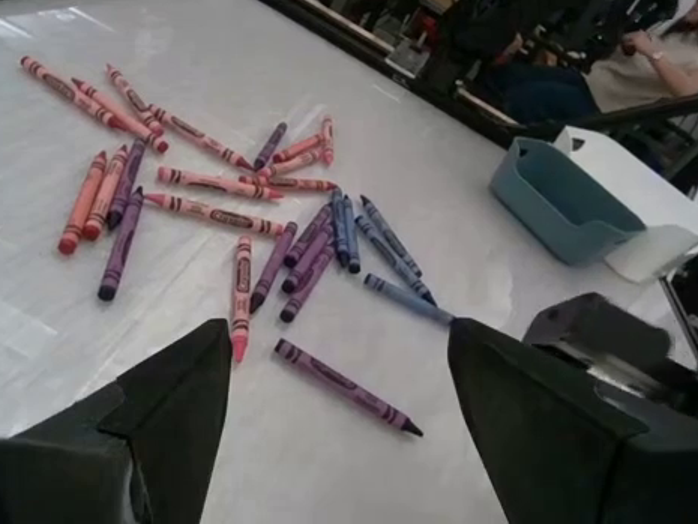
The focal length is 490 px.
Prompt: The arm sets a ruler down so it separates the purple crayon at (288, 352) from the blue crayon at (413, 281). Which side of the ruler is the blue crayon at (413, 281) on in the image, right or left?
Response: Right

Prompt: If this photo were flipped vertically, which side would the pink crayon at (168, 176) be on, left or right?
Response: Left

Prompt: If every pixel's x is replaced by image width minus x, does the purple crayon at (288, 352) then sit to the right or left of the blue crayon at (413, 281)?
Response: Right

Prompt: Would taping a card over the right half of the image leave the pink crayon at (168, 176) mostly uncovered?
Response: Yes

